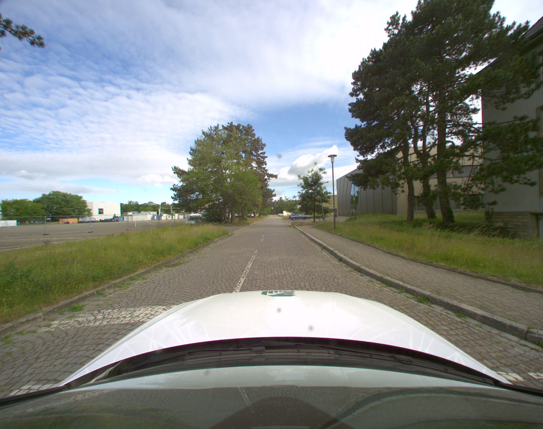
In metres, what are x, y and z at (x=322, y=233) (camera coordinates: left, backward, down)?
(-3.24, -14.03, 1.39)

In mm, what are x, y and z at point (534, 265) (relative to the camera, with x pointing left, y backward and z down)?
(-5225, -4087, 1031)

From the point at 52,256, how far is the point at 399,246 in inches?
462

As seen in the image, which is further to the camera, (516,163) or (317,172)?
(317,172)

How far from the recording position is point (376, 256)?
657cm

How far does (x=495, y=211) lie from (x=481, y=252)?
16.4 m

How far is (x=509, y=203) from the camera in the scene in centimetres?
1482

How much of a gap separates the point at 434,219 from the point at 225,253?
18.7 meters

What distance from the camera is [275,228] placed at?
21.0m

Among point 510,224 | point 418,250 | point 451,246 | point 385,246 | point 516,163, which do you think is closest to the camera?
point 451,246

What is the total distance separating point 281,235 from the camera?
14.9 m

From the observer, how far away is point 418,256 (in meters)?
5.95

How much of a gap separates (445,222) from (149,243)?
66.6ft

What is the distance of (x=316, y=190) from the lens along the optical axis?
25020 mm

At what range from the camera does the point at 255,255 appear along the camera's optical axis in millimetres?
7499

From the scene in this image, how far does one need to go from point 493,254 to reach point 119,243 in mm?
13744

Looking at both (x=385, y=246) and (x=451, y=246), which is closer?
(x=451, y=246)

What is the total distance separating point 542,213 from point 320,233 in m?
14.4

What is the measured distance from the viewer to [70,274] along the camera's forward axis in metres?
4.44

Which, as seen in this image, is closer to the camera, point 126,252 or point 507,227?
point 126,252

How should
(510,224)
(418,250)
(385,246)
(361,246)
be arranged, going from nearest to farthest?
(418,250) < (385,246) < (361,246) < (510,224)

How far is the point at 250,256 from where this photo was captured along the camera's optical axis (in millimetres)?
7548

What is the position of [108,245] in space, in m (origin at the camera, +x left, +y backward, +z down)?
(7.12, -8.66, 1.34)
